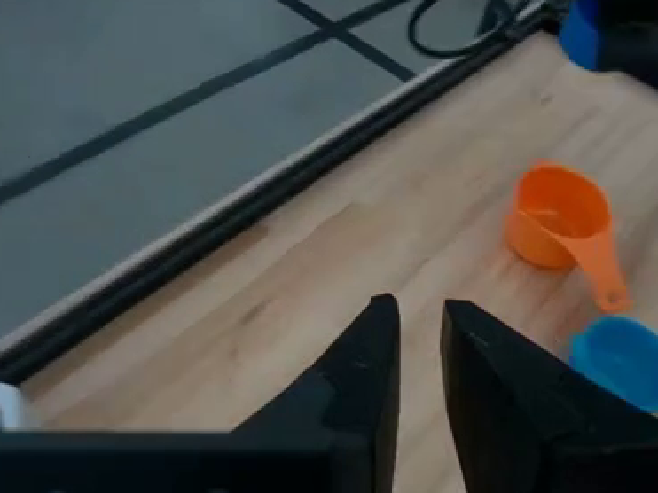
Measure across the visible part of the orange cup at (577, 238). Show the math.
Physical size ≈ 7.4 cm
Endpoints: (558, 268), (604, 197)
Size in pixels = √((604 − 558)² + (268 − 197)²) = 85 px
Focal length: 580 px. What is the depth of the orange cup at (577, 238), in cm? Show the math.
Distance from the camera = focal length × physical size / size in pixels = 580 × 7.4 / 85 = 50.5 cm
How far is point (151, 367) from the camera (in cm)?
40.5
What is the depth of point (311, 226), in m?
0.50
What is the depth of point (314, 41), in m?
2.13
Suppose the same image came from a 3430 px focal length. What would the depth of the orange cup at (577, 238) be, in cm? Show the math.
Distance from the camera = focal length × physical size / size in pixels = 3430 × 7.4 / 85 = 298.6 cm
